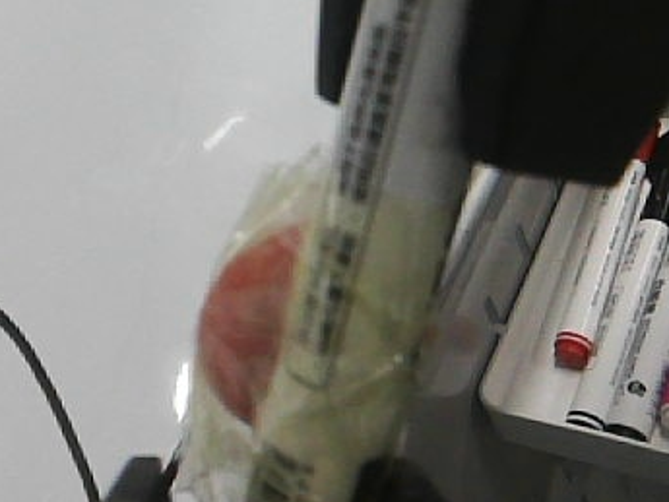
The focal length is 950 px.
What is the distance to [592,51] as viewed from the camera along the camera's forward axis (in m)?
0.089

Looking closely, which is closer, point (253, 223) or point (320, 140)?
point (253, 223)

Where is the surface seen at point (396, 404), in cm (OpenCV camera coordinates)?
(0.7, 1.6, 10.2)

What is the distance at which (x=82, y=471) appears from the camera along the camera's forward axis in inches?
8.49

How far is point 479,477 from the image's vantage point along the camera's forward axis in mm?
409

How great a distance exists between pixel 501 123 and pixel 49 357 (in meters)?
0.161

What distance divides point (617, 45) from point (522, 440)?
33.1 cm

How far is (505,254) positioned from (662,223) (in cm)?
7.5

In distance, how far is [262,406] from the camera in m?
0.107

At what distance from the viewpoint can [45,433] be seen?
21.7 cm

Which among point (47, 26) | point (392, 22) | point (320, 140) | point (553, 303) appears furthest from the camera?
point (553, 303)

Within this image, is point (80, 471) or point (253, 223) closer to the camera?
point (253, 223)

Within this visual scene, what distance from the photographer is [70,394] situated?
8.72 inches

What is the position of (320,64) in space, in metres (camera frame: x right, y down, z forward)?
(-0.002, -0.021, 0.106)

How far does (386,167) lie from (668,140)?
1.359ft

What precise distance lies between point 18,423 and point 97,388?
2.0cm

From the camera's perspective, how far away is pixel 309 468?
0.337ft

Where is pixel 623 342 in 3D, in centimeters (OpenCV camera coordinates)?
(11.9, 3.8, 40.5)

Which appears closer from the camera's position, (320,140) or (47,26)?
(47,26)

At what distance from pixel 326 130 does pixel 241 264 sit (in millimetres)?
164

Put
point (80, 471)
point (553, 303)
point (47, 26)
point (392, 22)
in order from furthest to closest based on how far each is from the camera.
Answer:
point (553, 303) → point (47, 26) → point (80, 471) → point (392, 22)

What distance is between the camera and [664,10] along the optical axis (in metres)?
0.091

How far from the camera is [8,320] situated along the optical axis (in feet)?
0.724
